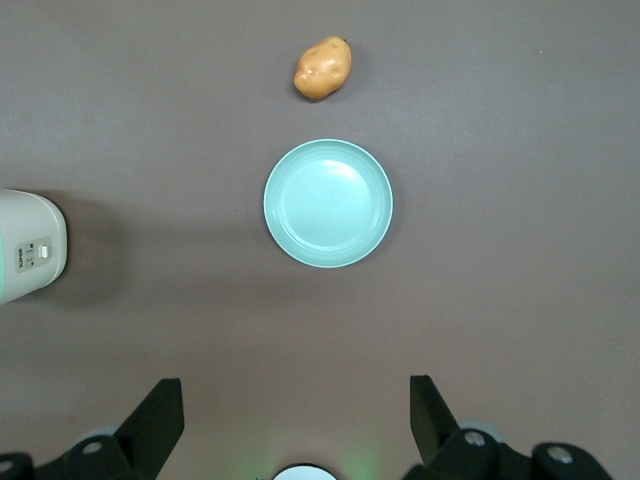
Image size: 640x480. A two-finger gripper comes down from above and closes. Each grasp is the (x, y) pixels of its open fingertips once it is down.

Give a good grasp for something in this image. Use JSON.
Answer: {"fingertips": [[309, 44], [337, 97]]}

